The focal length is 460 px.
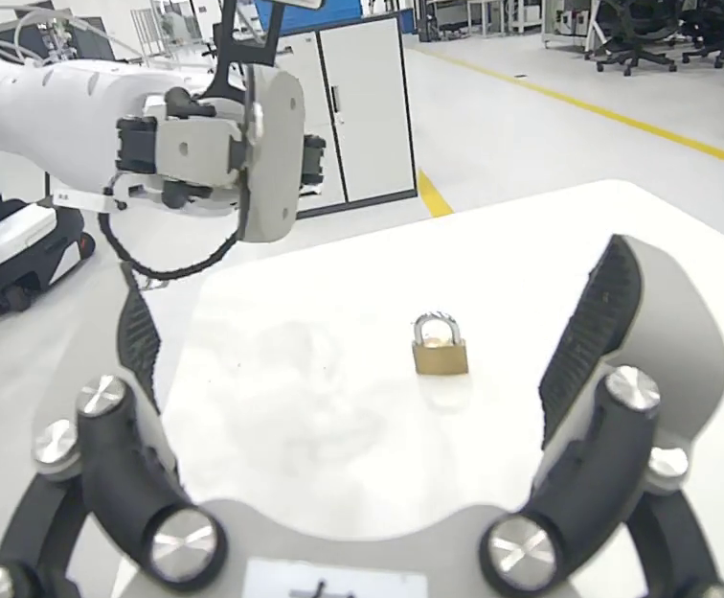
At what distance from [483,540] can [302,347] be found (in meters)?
0.41

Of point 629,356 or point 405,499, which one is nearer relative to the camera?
point 629,356

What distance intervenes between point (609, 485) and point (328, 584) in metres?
0.05

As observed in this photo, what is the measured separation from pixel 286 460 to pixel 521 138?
3.06 m

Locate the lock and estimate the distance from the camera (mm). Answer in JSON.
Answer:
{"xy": [439, 349], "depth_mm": 408}

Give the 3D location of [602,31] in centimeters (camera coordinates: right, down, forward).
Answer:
(236.9, -259.8, 422.1)

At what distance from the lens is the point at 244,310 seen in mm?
550

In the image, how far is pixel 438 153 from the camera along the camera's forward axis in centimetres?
296.1

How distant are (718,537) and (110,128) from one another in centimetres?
47.9

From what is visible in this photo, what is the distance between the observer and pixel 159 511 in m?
0.08

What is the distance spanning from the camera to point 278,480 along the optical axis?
359 millimetres

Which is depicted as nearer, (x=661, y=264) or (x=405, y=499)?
(x=661, y=264)

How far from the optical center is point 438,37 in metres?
6.56

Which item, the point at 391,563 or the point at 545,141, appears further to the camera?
the point at 545,141

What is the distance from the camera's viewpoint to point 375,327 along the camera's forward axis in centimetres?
48.6

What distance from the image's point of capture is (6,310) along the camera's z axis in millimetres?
1966

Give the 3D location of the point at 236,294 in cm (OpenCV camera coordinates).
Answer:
(-16.1, -0.7, 58.0)

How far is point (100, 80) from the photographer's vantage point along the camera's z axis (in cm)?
31.3
